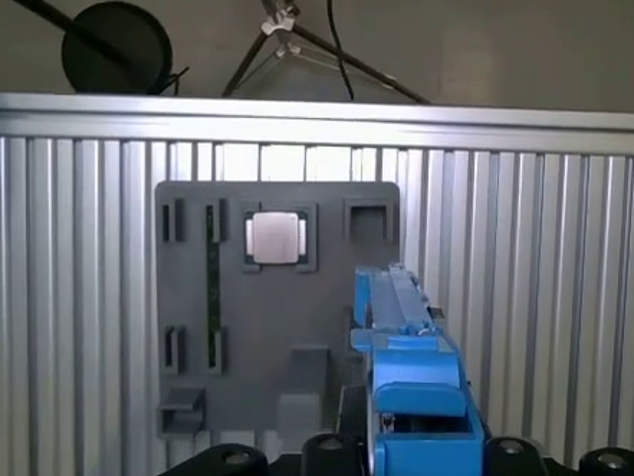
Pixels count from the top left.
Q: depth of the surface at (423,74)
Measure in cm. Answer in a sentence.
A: It's roughly 127.6cm from the lens.
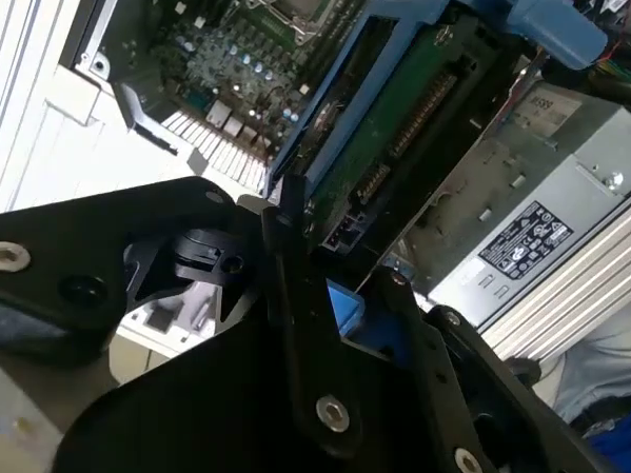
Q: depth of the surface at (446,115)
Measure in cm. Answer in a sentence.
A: It's roughly 11.1cm from the lens.
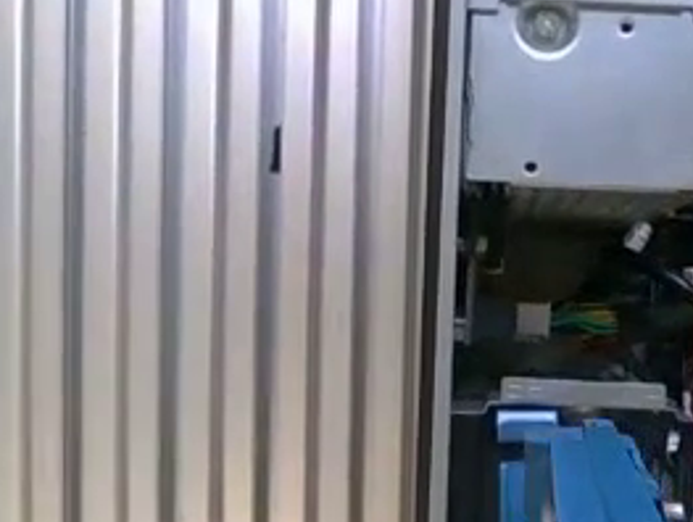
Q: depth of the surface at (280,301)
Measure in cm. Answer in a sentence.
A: It's roughly 45.6cm from the lens.
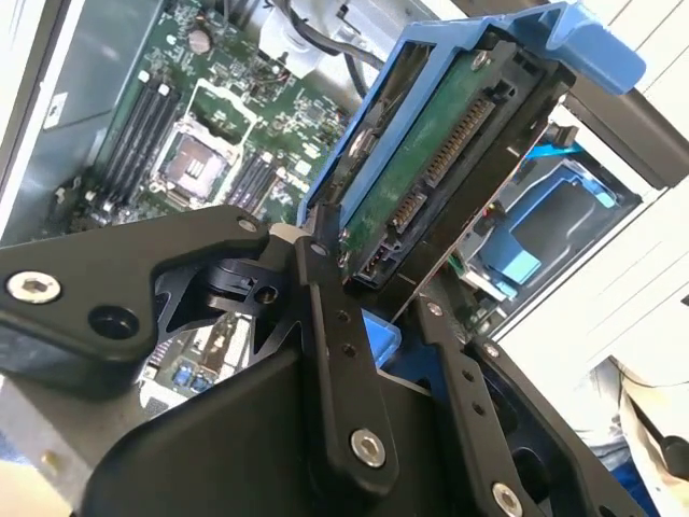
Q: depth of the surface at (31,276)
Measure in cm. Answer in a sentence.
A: It's roughly 6.6cm from the lens.
